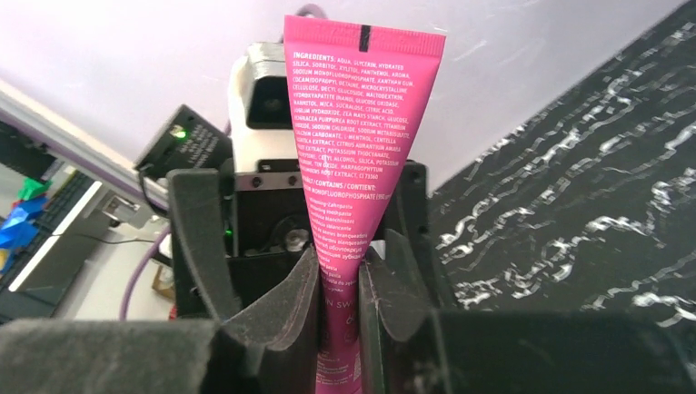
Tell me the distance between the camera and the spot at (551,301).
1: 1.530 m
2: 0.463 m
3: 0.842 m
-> 2: 0.463 m
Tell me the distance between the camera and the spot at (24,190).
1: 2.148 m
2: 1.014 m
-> 1: 2.148 m
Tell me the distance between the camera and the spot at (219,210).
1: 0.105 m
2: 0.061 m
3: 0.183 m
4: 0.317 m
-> 3: 0.183 m
